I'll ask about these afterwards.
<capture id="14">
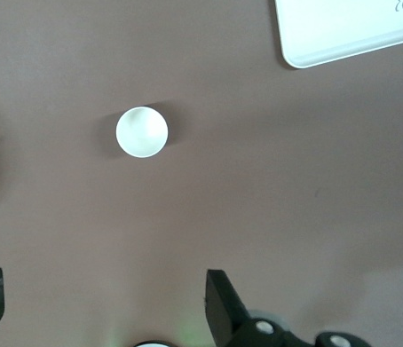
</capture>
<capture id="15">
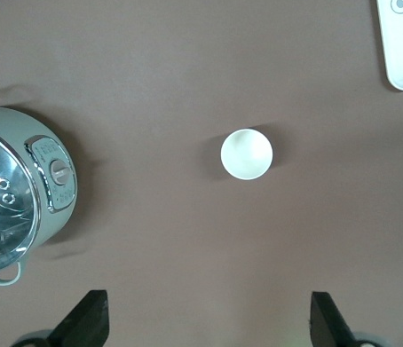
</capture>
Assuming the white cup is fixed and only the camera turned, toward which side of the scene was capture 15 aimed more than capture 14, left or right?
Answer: left
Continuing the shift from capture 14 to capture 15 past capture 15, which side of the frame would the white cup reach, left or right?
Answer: right
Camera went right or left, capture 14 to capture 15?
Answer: left
